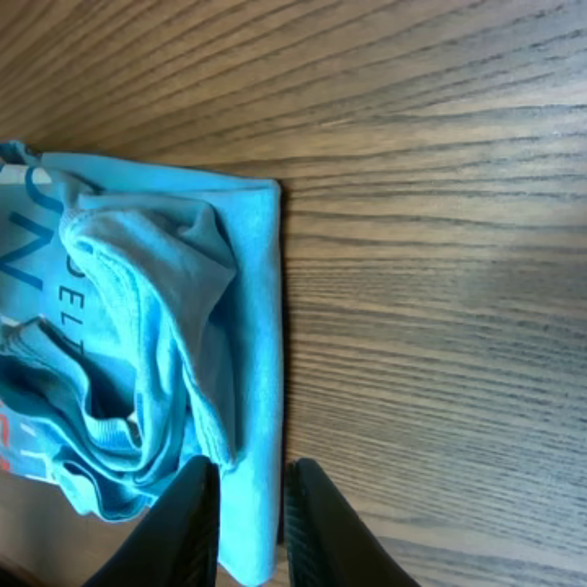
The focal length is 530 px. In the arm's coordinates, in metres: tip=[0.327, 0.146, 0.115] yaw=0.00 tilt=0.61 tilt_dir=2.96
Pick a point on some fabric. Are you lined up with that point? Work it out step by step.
Fabric: at (93, 385)
Where the gripper would land if lowered vertically: (444, 299)
Error right in the image ≈ -0.161 m
Error up in the image ≈ -0.071 m
Image right, in the arm's axes = (cos(yaw), sin(yaw)) = (cos(0.00), sin(0.00)) = (1.000, 0.000)
Image up, in the arm's axes = (-sin(yaw), cos(yaw)) = (0.000, 1.000)
Move = error right × image right + error up × image up = -0.161 × (1.000, 0.000) + (-0.071) × (0.000, 1.000) = (-0.161, -0.071) m
Goal = tip + move = (0.327, 0.146) + (-0.161, -0.071) = (0.166, 0.075) m
Distance to move = √((-0.161)² + (-0.071)²) = 0.176 m
Lined up (within 0.02 m)? 0.176 ≥ 0.02, so no
